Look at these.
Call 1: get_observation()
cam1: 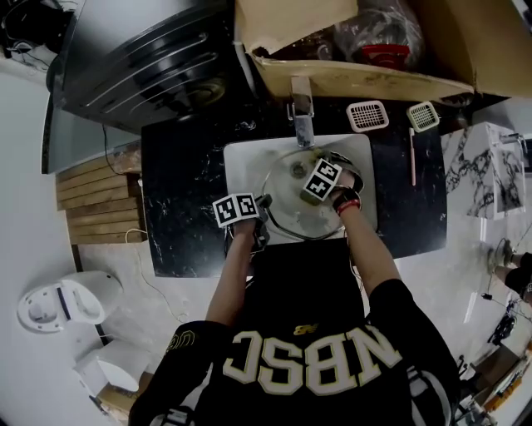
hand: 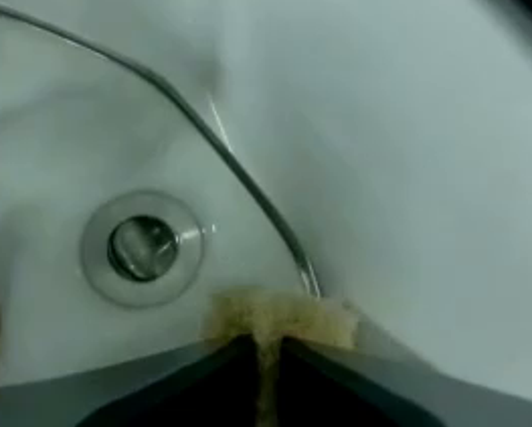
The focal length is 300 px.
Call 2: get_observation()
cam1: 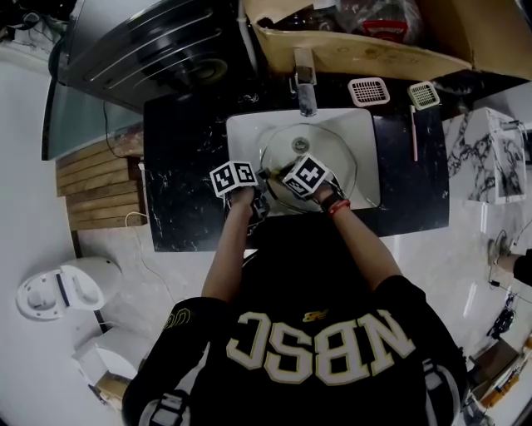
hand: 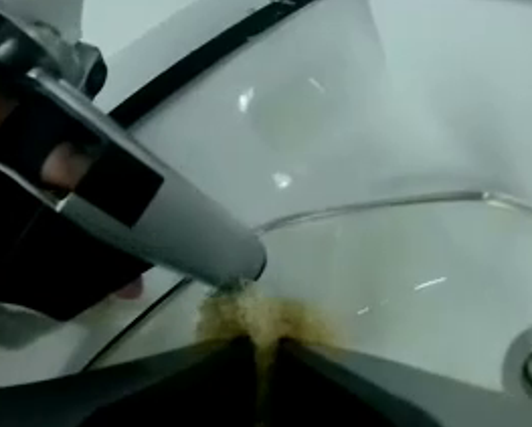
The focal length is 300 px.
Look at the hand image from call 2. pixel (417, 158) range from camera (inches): 8
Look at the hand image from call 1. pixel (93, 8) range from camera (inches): 6
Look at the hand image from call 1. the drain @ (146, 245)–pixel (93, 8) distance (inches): 6
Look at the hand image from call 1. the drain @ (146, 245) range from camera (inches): 6
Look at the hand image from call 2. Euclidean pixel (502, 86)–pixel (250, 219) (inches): 7
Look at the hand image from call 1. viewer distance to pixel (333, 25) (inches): 4
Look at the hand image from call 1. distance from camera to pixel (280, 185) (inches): 6
